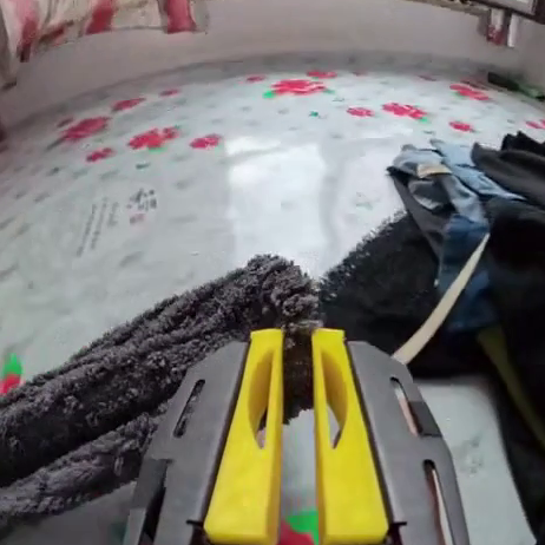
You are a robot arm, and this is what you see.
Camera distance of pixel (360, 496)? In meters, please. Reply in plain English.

It's roughly 0.056 metres from the lens.

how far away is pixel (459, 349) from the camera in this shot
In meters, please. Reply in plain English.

The camera is 0.354 metres from pixel (459, 349).

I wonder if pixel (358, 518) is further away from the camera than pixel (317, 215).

no

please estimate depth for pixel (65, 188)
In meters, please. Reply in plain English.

The camera is 0.764 metres from pixel (65, 188).

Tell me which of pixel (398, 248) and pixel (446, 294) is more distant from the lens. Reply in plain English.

Pixel (398, 248), by depth.

